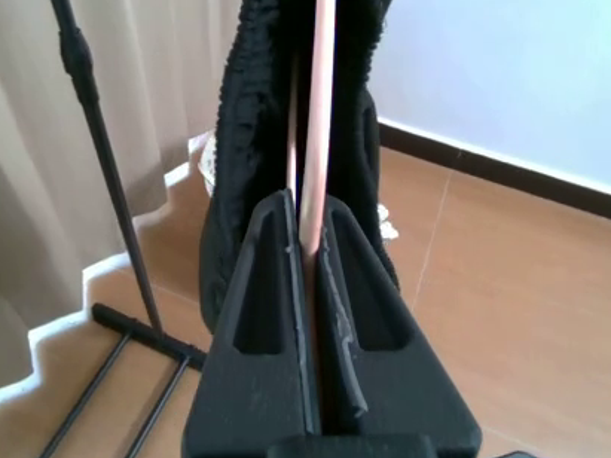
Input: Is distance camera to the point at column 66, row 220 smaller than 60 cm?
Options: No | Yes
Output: No
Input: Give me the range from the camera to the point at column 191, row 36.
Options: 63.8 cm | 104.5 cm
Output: 104.5 cm
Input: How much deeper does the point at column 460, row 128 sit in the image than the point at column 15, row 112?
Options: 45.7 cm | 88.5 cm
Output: 88.5 cm
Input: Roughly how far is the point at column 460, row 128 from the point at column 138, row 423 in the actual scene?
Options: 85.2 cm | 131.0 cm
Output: 131.0 cm
